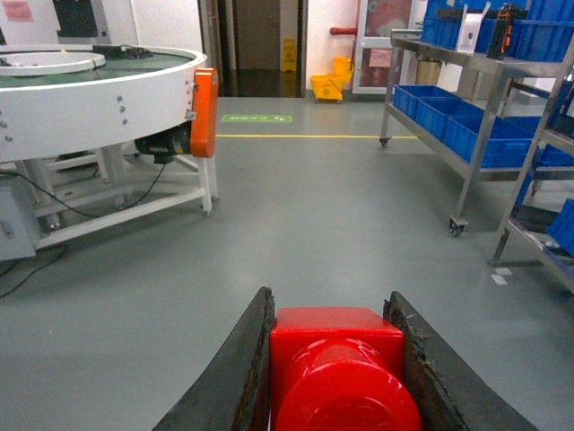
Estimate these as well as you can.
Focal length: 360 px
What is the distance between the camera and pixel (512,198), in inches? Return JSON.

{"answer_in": 64.3}

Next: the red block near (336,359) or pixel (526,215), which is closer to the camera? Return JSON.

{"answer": "red block near (336,359)"}

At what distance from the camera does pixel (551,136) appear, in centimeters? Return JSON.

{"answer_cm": 140.3}

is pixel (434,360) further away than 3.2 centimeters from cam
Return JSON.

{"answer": true}

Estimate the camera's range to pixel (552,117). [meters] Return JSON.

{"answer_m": 1.412}

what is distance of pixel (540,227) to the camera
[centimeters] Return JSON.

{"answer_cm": 170.7}

